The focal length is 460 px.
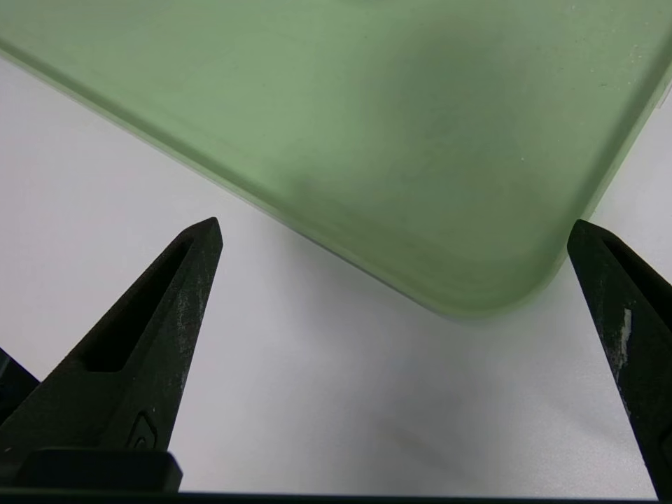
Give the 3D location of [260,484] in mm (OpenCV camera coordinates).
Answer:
(-35, 106, 207)

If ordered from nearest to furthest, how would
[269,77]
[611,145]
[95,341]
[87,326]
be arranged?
[95,341] < [611,145] < [269,77] < [87,326]

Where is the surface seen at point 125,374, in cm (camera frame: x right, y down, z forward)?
(-3.3, 1.9, 7.1)

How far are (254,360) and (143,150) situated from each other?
0.403ft

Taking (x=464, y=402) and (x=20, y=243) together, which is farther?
(x=20, y=243)

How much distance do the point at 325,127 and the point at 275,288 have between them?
0.077m

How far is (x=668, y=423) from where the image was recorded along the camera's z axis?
0.075m

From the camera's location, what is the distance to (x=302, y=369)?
0.205 metres

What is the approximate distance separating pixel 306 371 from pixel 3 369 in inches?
13.86

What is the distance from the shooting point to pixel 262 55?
219 mm

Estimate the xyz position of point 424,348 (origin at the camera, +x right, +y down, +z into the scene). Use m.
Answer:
(0.037, 0.041, 0.189)

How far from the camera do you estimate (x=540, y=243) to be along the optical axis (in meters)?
0.177

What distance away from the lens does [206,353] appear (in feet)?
0.721

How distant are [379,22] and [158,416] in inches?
7.35

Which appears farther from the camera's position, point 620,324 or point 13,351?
point 13,351

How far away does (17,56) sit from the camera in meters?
0.264

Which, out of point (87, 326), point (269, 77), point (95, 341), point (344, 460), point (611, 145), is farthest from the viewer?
point (87, 326)

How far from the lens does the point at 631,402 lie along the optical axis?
86 mm

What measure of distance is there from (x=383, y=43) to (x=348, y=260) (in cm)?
9.8

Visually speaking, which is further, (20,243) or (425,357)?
(20,243)

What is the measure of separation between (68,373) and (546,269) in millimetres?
162

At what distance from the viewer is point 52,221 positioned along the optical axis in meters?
0.253

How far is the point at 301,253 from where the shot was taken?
208mm
